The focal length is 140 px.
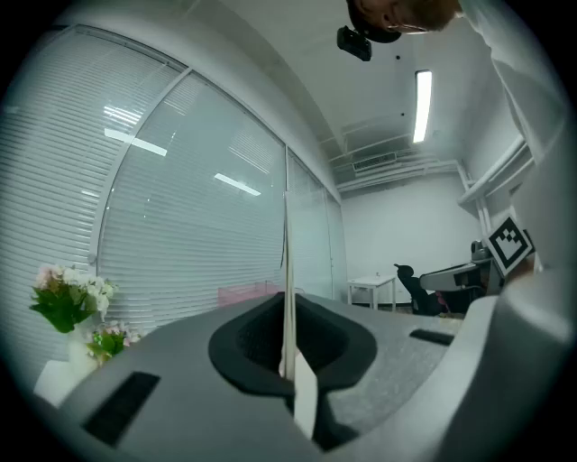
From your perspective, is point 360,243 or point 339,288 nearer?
point 339,288

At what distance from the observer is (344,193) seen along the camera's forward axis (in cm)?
327.1

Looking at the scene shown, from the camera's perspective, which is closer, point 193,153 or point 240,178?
point 193,153

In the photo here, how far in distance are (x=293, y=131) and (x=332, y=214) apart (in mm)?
1510

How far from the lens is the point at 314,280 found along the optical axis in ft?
4.637

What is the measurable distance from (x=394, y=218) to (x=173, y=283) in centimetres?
362.8

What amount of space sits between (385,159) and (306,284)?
3312mm

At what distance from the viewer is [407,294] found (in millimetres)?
2162

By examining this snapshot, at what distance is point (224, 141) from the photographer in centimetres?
71.1

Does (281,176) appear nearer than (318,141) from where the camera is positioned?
Yes

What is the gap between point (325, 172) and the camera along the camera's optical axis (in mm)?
2444

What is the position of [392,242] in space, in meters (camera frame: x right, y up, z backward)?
(2.318, -0.273, -2.535)

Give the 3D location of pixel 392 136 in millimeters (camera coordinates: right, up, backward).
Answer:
(2265, 1997, -2131)

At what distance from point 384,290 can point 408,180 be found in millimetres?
2614

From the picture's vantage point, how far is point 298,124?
5.649 ft

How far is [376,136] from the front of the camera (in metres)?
2.223

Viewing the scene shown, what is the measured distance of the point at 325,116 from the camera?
1.869 meters

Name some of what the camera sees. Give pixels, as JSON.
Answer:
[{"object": "notebook", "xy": [286, 270]}]
